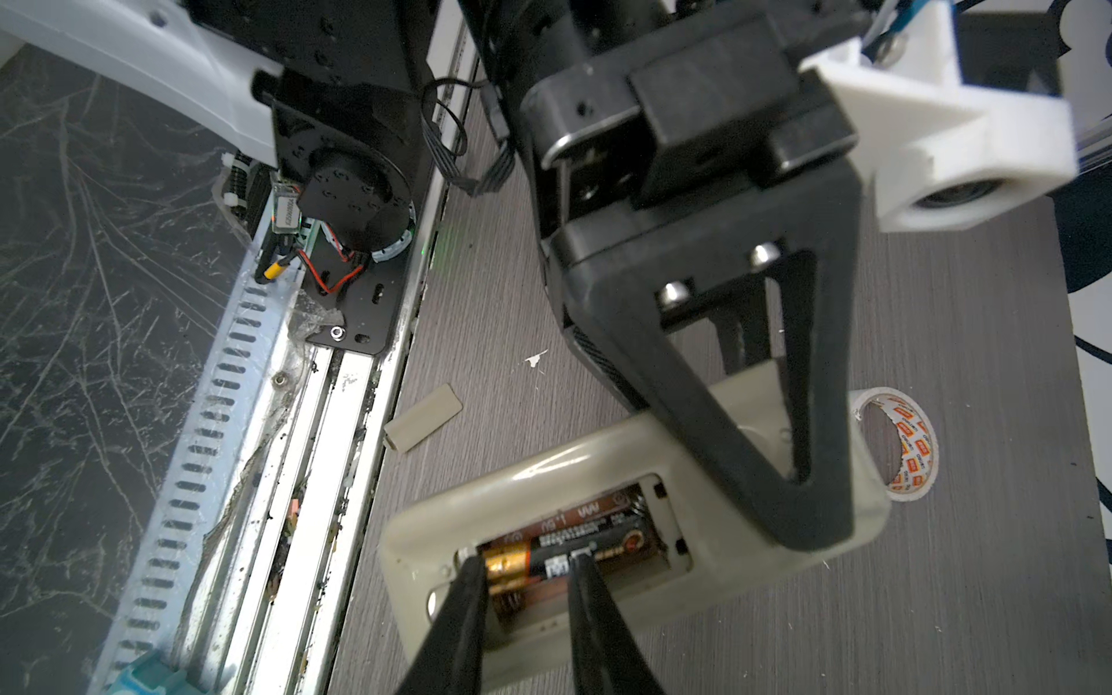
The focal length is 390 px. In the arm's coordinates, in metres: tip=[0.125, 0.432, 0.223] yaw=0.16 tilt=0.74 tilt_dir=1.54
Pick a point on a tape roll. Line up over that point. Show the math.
Tape roll: pixel (913, 481)
Where the gripper would land: (478, 498)
Error right in the picture ≈ 0.384 m
Error up in the picture ≈ 0.008 m
Picture right, in the arm's axes = (cos(yaw), sin(yaw)) = (cos(0.16), sin(0.16)) = (0.987, 0.159)
Picture up, in the arm's axes = (-sin(yaw), cos(yaw)) = (-0.159, 0.987)
Move = error right · picture right + error up · picture up = 0.384 · (0.987, 0.159) + 0.008 · (-0.159, 0.987) = (0.378, 0.069) m
Target = tip + move = (0.125, 0.432) + (0.378, 0.069) = (0.503, 0.501) m
Distance to move = √(0.378² + 0.069²) = 0.384 m
Lined up before the move (within 0.02 m)? 0.384 ≥ 0.02, so no
